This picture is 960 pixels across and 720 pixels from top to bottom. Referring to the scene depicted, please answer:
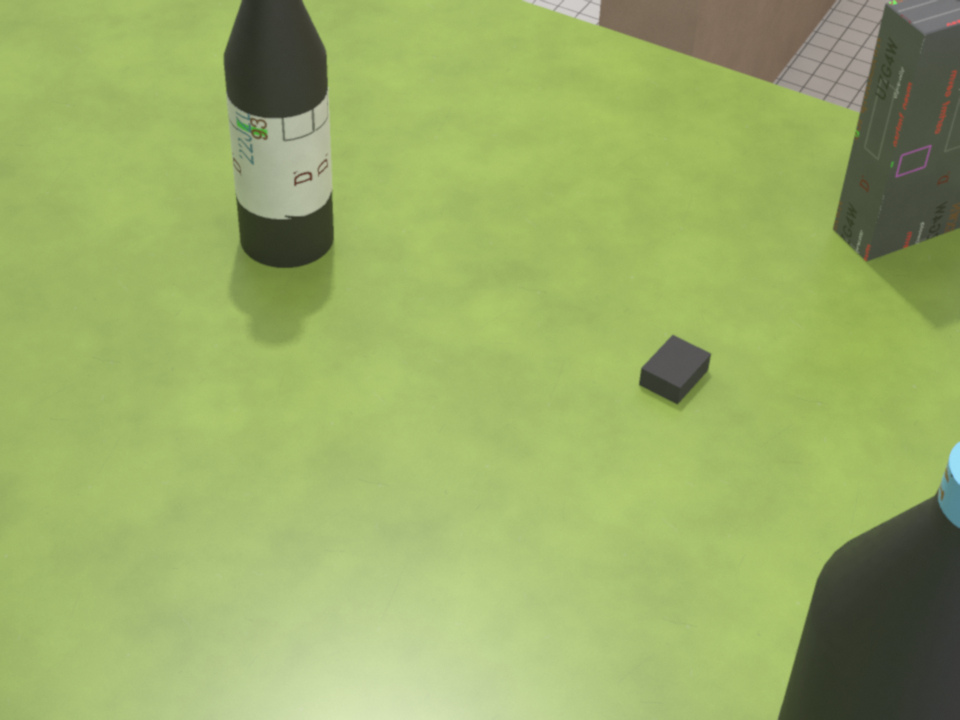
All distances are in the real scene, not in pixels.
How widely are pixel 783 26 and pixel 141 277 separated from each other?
1.375 metres

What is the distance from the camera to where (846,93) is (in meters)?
2.255

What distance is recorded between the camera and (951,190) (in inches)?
41.50

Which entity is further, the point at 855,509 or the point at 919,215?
the point at 919,215

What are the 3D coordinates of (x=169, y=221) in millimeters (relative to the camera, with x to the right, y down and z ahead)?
(-200, -89, 1069)

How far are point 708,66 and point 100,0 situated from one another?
45.8cm

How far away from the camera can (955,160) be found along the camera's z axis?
40.75 inches

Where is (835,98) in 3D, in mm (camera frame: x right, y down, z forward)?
(481, -354, 2246)

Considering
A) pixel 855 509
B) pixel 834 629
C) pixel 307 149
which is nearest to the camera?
pixel 834 629

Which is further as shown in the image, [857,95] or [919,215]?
[857,95]

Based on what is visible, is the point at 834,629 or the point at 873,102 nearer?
the point at 834,629

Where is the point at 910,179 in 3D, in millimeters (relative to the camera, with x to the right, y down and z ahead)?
(266, -112, 1025)

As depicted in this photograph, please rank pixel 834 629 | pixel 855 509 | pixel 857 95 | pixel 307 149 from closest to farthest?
pixel 834 629
pixel 855 509
pixel 307 149
pixel 857 95

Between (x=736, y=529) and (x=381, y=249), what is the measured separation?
11.90 inches

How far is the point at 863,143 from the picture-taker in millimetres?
1024

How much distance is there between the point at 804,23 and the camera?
229.4 centimetres

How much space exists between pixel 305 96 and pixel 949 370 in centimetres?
41.5

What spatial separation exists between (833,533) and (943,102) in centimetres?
27.7

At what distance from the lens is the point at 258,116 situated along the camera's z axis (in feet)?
3.148

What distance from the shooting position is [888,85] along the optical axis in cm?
98.4

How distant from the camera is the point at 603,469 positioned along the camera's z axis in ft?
3.042

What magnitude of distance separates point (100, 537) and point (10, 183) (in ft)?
1.036

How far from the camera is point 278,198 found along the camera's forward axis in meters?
1.000
